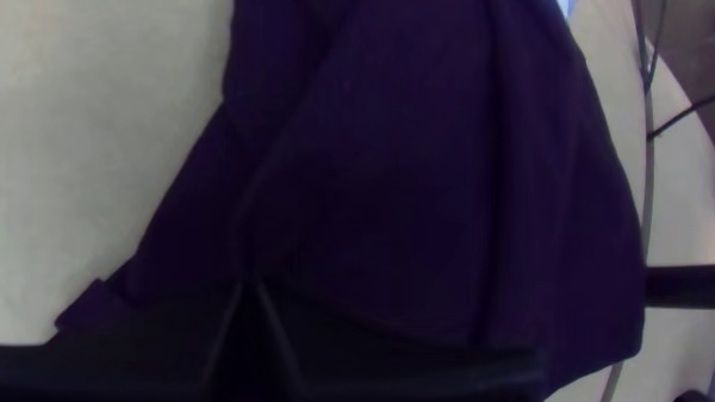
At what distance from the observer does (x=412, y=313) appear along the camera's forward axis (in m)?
0.19

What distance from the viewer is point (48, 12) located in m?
0.13

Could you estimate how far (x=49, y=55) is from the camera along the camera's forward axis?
0.13 metres

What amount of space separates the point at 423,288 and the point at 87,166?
0.16 meters

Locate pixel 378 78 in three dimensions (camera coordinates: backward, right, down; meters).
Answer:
(-0.190, 0.012, -0.058)

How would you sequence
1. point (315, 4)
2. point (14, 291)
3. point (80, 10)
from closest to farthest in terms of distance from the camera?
point (14, 291)
point (80, 10)
point (315, 4)

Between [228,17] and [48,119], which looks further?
[228,17]

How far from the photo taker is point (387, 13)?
0.648 feet

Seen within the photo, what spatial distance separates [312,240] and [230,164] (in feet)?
0.15

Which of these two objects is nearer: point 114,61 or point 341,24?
point 114,61

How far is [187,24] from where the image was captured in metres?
0.16

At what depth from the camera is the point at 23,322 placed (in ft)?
0.39

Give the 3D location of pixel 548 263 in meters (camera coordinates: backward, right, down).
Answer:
(-0.233, 0.120, 0.038)

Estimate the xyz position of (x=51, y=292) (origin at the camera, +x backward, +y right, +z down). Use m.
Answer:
(-0.127, -0.118, 0.039)

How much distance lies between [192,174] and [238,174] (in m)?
0.02

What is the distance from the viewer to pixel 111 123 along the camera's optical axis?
14.3 cm

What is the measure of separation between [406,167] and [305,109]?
0.06 metres

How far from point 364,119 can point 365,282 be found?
72mm

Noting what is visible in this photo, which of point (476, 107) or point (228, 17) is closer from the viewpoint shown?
point (228, 17)

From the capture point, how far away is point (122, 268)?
0.14 meters

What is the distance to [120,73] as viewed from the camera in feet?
0.48

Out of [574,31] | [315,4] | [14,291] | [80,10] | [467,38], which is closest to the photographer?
[14,291]

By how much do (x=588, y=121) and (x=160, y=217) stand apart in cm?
27.0
